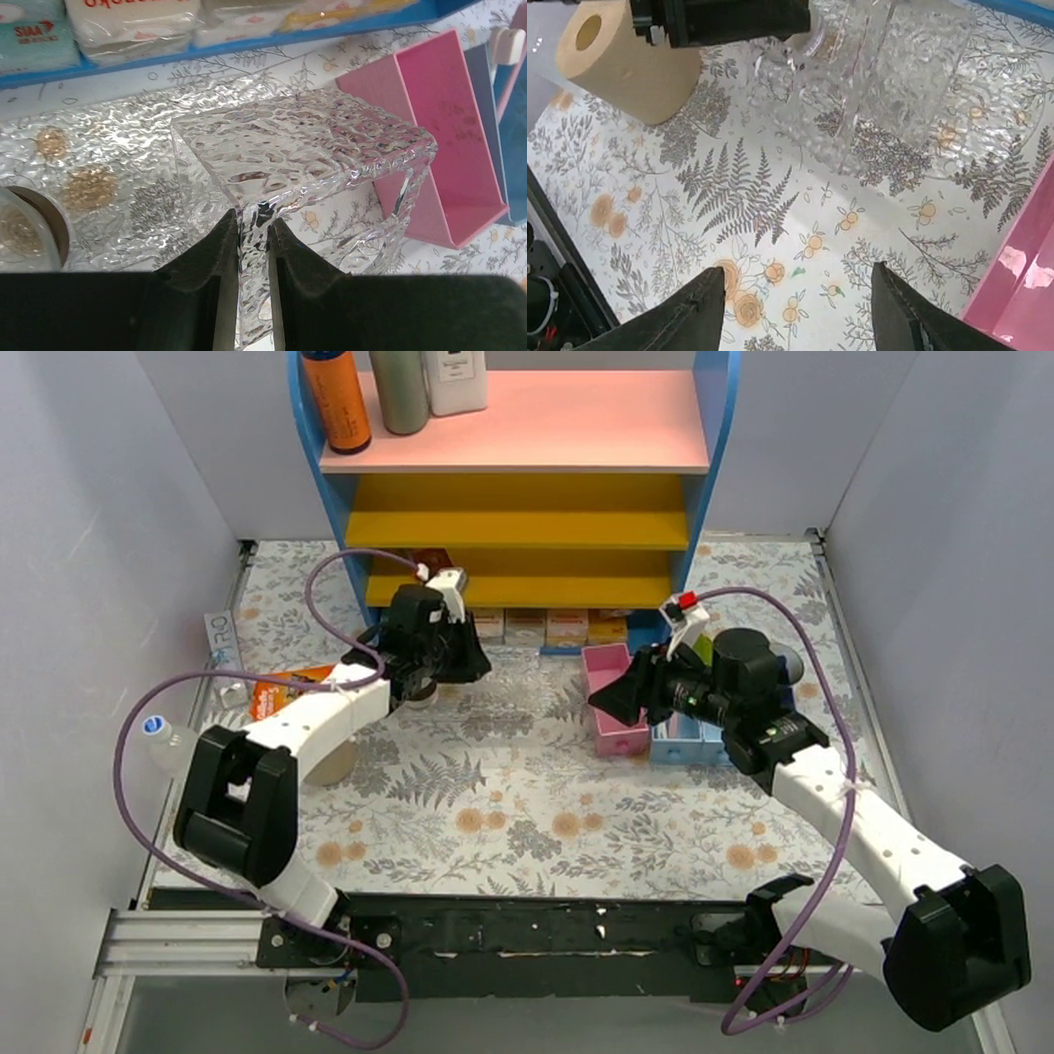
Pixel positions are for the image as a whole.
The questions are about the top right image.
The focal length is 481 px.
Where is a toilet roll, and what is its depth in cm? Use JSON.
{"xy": [618, 52], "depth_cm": 45.2}
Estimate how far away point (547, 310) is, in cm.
52.6
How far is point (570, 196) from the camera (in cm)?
60.1
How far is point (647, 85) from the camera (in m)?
0.490
